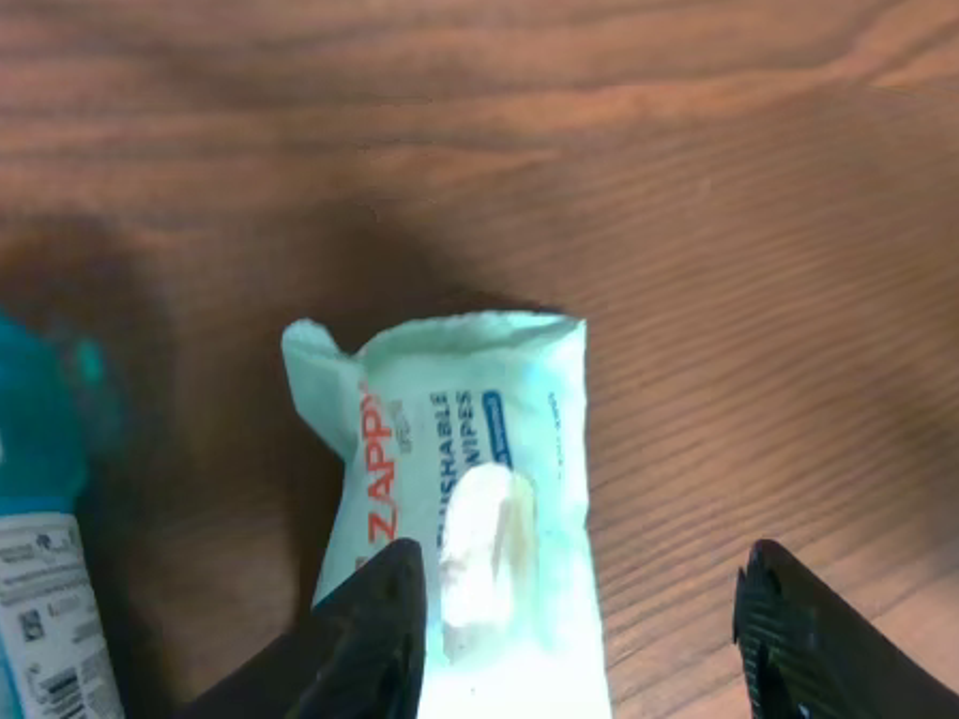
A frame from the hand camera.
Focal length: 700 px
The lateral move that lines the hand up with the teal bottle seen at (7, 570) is 82mm to the left.
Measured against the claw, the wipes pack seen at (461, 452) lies left.
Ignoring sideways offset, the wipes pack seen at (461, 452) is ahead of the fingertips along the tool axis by 46mm.
